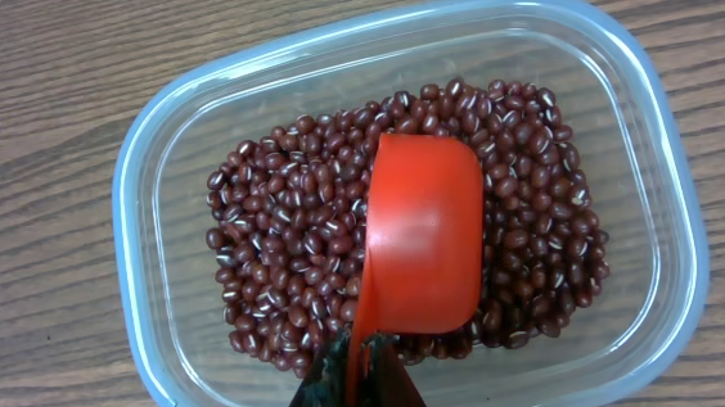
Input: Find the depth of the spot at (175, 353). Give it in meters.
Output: Approximately 0.194 meters.
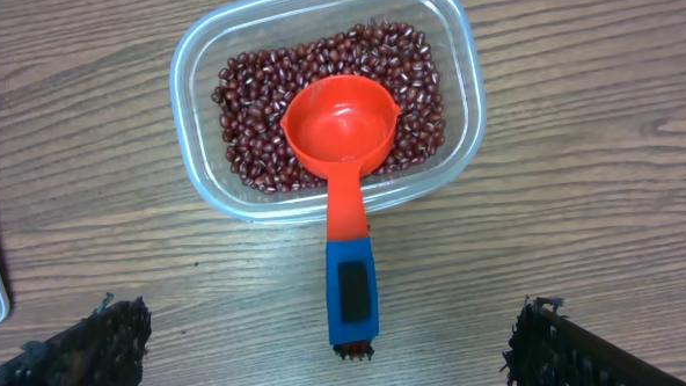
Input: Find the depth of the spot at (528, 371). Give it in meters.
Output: Approximately 0.091 meters.
